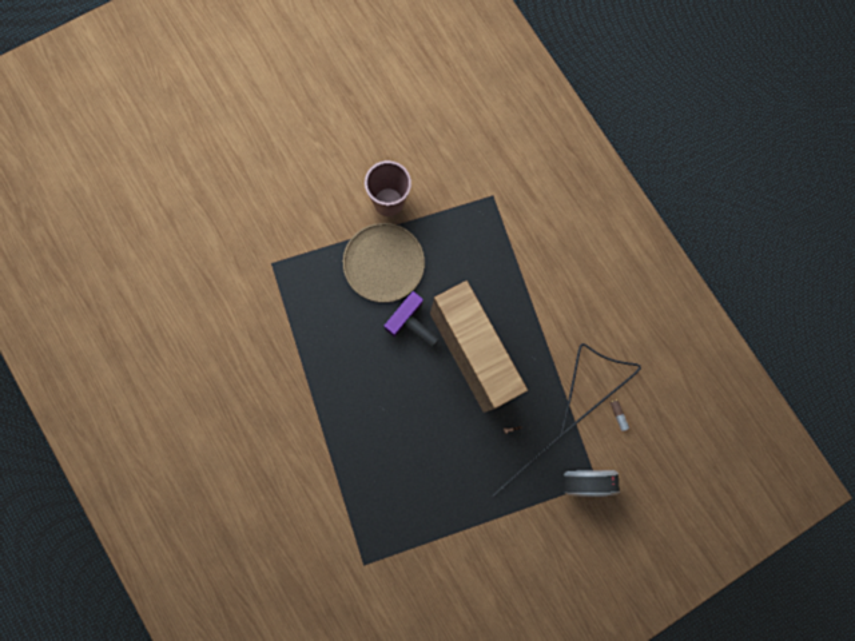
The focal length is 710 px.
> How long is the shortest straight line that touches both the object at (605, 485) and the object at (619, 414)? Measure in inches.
2.8
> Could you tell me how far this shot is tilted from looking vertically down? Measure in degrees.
10
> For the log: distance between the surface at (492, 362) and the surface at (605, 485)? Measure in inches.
10.2
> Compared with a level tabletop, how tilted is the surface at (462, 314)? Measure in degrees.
0
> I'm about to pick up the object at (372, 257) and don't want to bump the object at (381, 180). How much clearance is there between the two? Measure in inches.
0.6
